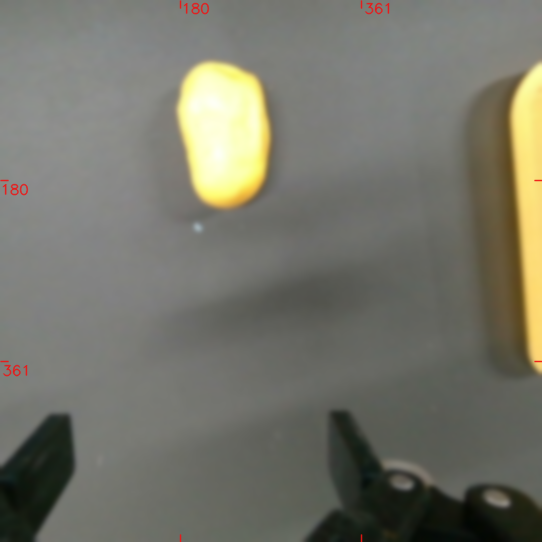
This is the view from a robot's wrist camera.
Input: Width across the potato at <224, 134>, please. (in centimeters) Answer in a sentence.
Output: I'd estimate 5.7 centimetres.
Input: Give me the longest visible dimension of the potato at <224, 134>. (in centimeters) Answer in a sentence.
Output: That's around 9.3 centimetres.
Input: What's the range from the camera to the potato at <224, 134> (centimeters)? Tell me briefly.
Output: About 27.9 centimetres from the camera.
